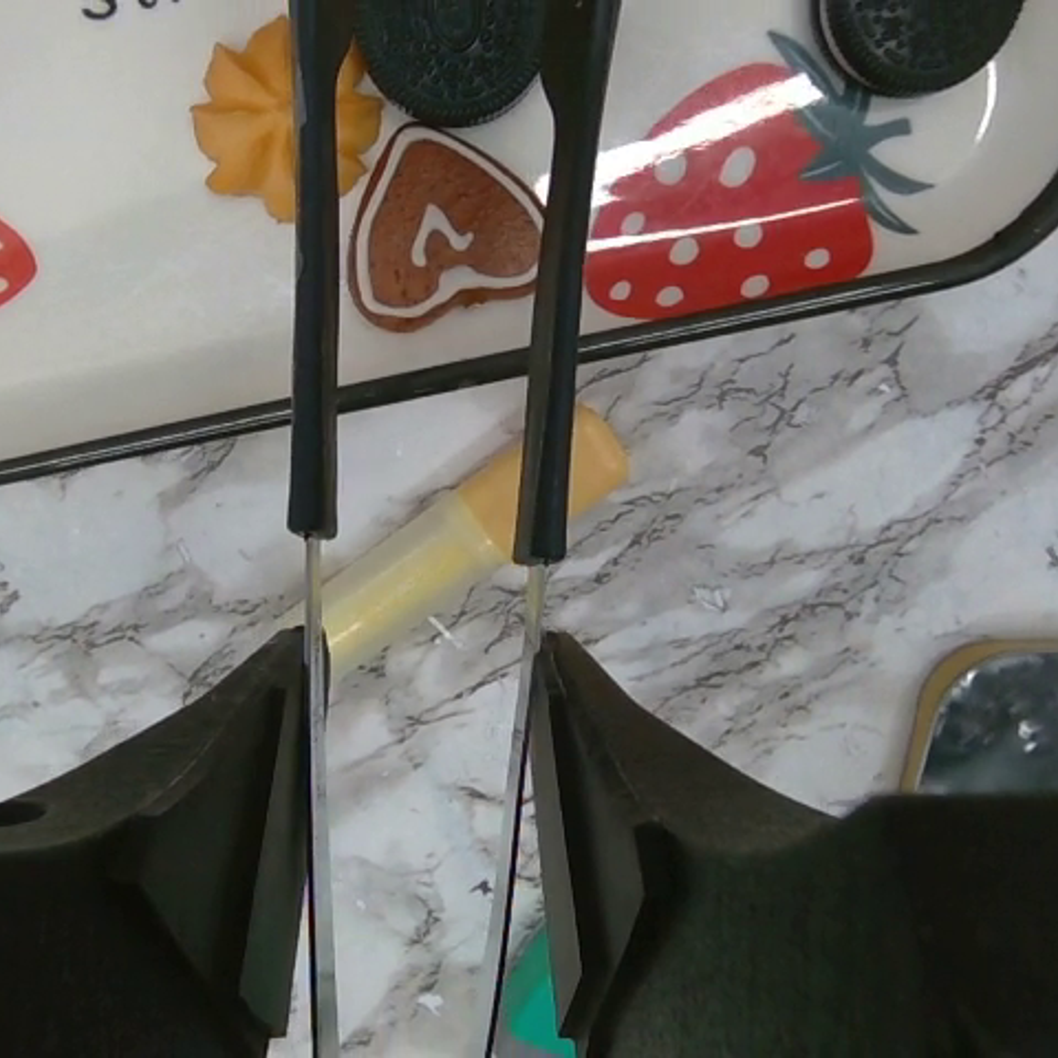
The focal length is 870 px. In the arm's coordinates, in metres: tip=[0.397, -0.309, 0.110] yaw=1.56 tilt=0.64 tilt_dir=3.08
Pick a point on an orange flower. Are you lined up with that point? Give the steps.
Orange flower: pixel (256, 137)
Going straight down, the gripper lands at: (428, 547)
Error right in the image ≈ -0.037 m
Error up in the image ≈ 0.098 m
Image right, in the arm's axes = (cos(yaw), sin(yaw)) = (cos(1.56), sin(1.56)) = (0.011, 1.000)
Image up, in the arm's axes = (-sin(yaw), cos(yaw)) = (-1.000, 0.011)
Move = error right × image right + error up × image up = -0.037 × (0.011, 1.000) + 0.098 × (-1.000, 0.011) = (-0.098, -0.036) m
Target = tip + move = (0.397, -0.309) + (-0.098, -0.036) = (0.299, -0.345) m
Distance to move = √((-0.098)² + (-0.036)²) = 0.104 m
Lined up (within 0.02 m)? 0.104 ≥ 0.02, so no
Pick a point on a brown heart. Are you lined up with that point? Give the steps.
Brown heart: pixel (448, 228)
Going straight down, the gripper lands at: (428, 547)
Error right in the image ≈ 0.006 m
Error up in the image ≈ 0.078 m
Image right, in the arm's axes = (cos(yaw), sin(yaw)) = (cos(1.56), sin(1.56)) = (0.011, 1.000)
Image up, in the arm's axes = (-sin(yaw), cos(yaw)) = (-1.000, 0.011)
Move = error right × image right + error up × image up = 0.006 × (0.011, 1.000) + 0.078 × (-1.000, 0.011) = (-0.078, 0.007) m
Target = tip + move = (0.397, -0.309) + (-0.078, 0.007) = (0.319, -0.302) m
Distance to move = √((-0.078)² + 0.007²) = 0.078 m
Lined up (within 0.02 m)? 0.078 ≥ 0.02, so no
